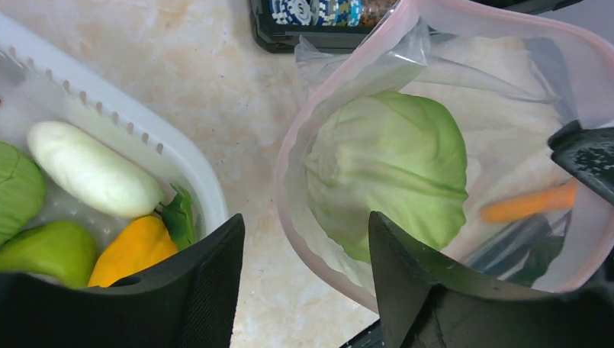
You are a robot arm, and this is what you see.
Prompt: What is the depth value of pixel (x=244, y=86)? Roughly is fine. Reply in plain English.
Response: Approximately 41 cm.

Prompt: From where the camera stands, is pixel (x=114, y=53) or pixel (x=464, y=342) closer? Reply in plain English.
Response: Pixel (x=464, y=342), I think.

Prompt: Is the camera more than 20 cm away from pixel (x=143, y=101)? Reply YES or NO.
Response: YES

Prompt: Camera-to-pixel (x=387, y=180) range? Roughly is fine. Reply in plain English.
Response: It's about 15 cm away.

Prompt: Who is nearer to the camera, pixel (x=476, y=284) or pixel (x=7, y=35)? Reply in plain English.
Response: Pixel (x=476, y=284) is nearer.

